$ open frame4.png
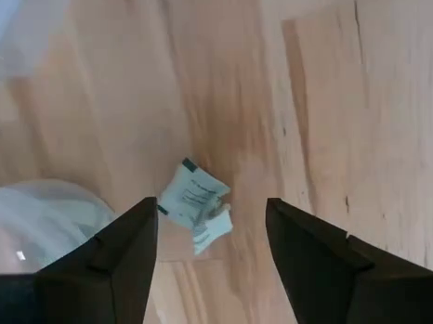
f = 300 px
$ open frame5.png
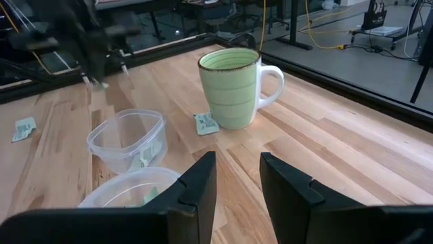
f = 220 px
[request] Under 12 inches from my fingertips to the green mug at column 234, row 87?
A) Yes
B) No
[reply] A
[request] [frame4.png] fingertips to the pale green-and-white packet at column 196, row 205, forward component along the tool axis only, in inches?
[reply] 0.8 inches
